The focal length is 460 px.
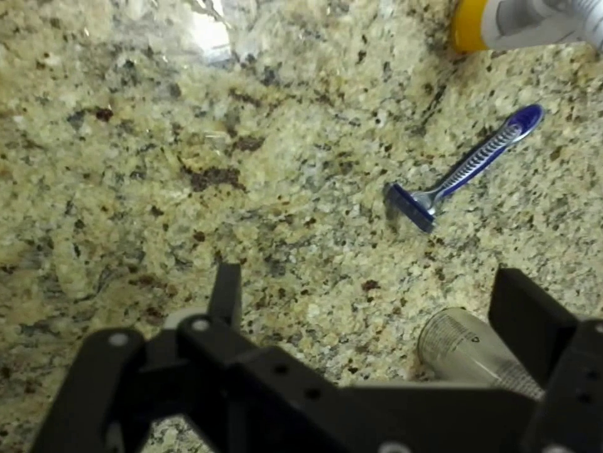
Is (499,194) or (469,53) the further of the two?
(499,194)

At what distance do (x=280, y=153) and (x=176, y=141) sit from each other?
0.202 feet

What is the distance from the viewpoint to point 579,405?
83 mm

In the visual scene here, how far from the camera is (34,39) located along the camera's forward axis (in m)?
0.21

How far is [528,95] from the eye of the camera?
0.34 meters

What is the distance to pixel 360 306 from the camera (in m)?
0.34

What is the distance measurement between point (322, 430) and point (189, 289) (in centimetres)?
21.6

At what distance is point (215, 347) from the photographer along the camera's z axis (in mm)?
105

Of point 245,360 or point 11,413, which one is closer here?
point 245,360

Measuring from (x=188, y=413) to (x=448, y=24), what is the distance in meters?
0.28

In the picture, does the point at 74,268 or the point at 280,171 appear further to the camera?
the point at 280,171

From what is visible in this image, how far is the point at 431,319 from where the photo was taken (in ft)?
1.21

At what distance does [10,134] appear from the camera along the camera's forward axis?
21.4 centimetres

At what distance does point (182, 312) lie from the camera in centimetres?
27.6

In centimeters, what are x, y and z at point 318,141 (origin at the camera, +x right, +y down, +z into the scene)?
(1.0, -5.2, 28.3)

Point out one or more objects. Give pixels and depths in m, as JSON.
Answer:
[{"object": "blue razor", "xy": [477, 160], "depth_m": 0.324}]

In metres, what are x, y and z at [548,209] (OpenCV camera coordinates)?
(0.200, -0.013, 0.382)

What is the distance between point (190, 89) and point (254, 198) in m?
0.07
